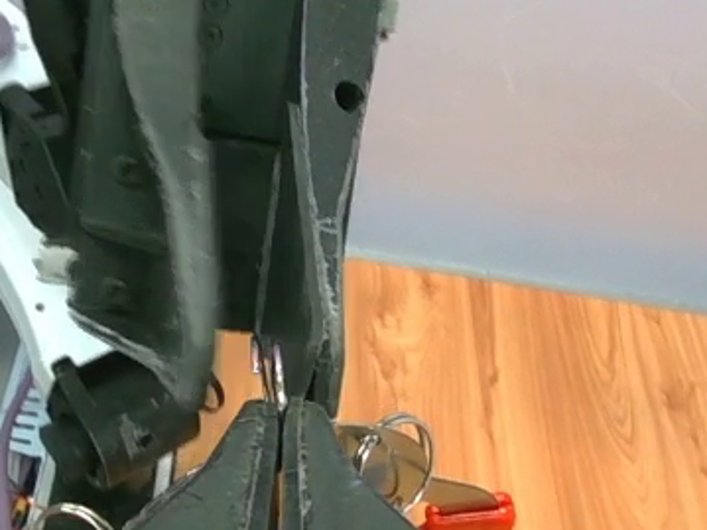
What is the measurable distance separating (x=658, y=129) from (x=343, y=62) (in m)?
0.61

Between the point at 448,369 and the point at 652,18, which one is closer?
the point at 652,18

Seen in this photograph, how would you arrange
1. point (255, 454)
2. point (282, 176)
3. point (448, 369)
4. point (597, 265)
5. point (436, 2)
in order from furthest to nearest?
point (597, 265)
point (448, 369)
point (436, 2)
point (282, 176)
point (255, 454)

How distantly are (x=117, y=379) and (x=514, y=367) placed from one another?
0.39 m

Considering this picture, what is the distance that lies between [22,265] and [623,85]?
494mm

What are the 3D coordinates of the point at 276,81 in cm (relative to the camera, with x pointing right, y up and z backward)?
(-2.0, 4.6, -21.6)

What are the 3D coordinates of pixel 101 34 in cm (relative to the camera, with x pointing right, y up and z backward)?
(-5.7, 5.1, -18.8)

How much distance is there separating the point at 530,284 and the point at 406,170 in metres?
0.19

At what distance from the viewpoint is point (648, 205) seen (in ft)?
2.65

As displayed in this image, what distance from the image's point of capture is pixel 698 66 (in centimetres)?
70.2

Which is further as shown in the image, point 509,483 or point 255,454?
point 509,483

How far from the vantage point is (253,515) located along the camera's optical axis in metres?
0.09

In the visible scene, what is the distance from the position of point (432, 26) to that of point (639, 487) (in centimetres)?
40.2

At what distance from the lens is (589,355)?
0.78 metres

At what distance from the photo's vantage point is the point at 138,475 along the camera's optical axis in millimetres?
519

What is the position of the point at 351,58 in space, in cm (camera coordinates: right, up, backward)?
(-0.1, 4.8, -20.2)

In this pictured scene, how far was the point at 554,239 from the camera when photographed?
0.84 m

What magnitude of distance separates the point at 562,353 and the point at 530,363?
0.04 m

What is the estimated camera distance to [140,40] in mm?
185

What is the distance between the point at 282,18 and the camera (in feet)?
0.70

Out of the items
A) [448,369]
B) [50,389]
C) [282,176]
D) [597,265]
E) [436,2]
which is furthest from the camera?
[597,265]

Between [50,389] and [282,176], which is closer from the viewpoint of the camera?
[282,176]

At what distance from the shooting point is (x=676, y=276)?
2.885ft
